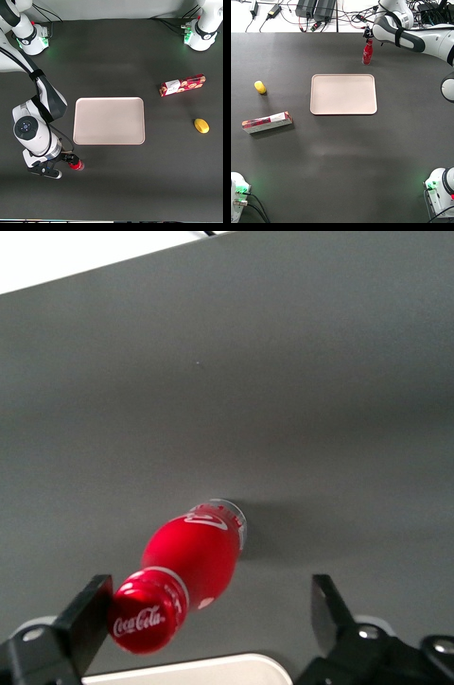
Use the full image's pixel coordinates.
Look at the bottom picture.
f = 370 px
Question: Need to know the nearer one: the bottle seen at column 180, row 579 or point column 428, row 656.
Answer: I'd say point column 428, row 656.

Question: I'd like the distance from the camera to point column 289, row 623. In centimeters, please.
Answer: About 30.2 centimeters.

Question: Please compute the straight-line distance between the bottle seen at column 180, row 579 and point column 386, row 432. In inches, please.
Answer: Best guess: 8.9 inches.

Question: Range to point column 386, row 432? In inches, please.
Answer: That's 11.8 inches.

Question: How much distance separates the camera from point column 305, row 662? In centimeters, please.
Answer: Its depth is about 30.0 centimeters.

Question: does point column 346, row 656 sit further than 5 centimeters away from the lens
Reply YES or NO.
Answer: YES.

